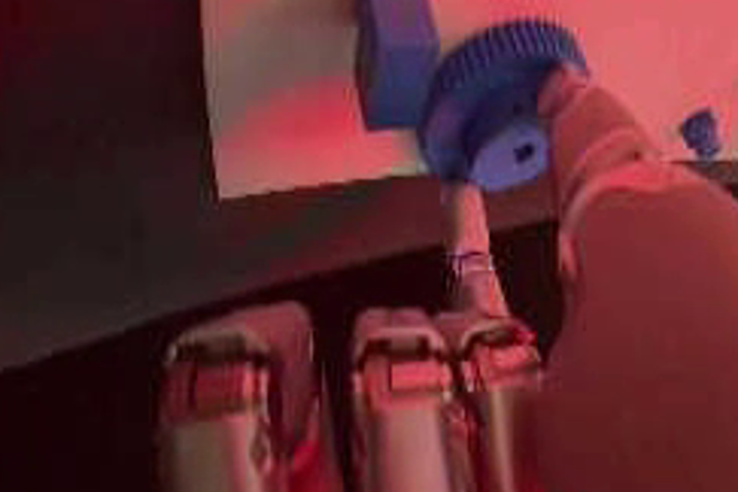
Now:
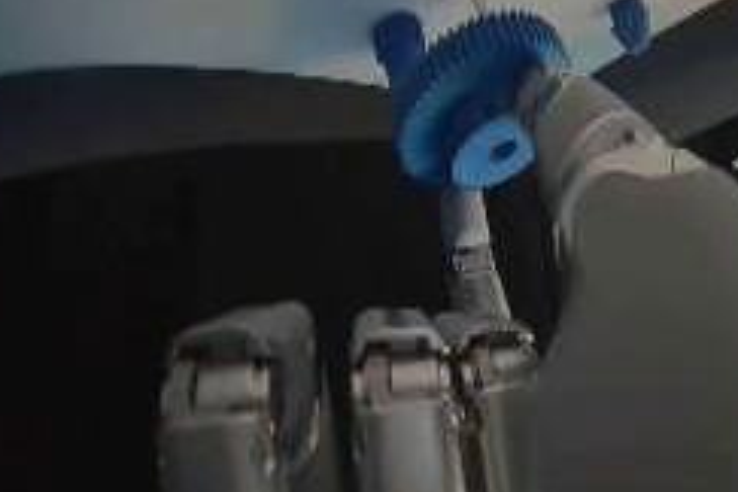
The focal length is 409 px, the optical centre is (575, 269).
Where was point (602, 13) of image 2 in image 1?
out of view
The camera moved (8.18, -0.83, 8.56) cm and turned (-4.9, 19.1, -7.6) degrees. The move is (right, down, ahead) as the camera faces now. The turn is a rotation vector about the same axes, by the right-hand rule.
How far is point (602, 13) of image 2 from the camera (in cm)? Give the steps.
In image 1: out of view, so can't triangulate
Depth by eye: about 21.2 cm
